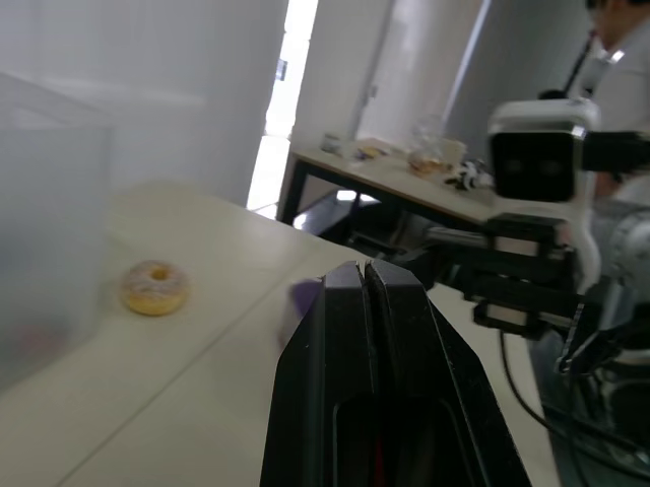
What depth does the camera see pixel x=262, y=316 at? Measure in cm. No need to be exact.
It's roughly 52 cm from the lens.

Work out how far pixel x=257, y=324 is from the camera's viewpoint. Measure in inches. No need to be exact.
Pixel x=257, y=324 sits about 20 in away.

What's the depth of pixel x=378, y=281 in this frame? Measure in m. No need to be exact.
0.08 m, roughly.

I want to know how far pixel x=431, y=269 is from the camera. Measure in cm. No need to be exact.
It's 20 cm away.

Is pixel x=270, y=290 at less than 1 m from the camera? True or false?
True.

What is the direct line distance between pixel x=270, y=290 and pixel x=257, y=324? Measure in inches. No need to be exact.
About 3 in.

